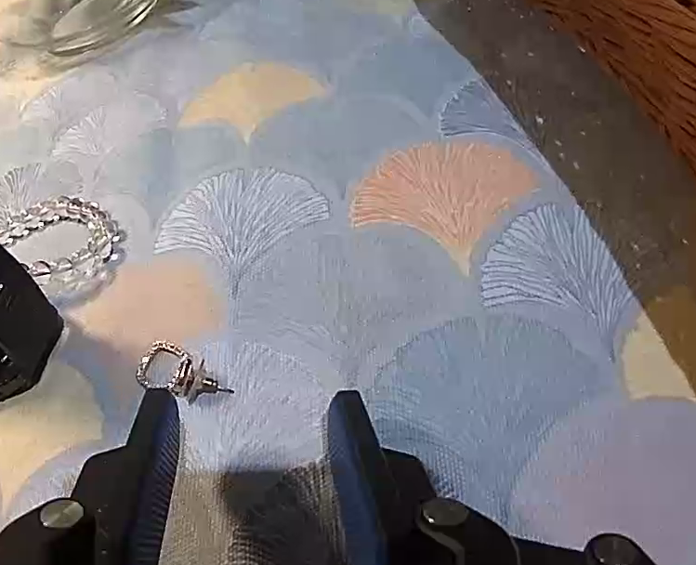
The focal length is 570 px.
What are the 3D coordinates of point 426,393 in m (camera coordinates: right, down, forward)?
(0.020, 0.027, 0.138)

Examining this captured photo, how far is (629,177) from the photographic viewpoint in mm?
166

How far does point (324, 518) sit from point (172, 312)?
77mm

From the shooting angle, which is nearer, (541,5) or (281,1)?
(541,5)

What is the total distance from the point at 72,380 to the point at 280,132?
11.4 centimetres

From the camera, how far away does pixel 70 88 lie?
256 mm

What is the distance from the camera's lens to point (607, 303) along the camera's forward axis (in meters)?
0.144

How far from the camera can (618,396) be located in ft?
0.422

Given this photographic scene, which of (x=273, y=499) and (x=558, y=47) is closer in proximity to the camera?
(x=273, y=499)

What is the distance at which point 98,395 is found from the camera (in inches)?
5.95

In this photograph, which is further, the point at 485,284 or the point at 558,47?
the point at 558,47

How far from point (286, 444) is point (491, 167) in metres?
0.106

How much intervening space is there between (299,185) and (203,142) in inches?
1.95

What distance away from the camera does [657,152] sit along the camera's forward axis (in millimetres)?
170

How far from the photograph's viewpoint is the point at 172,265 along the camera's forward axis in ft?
0.574

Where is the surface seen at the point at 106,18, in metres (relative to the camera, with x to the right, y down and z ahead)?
(-0.135, -0.153, 0.281)

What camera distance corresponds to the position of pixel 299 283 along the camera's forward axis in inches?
6.41

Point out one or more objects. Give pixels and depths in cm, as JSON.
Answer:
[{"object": "small stud earring", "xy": [177, 368], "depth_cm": 15.2}]
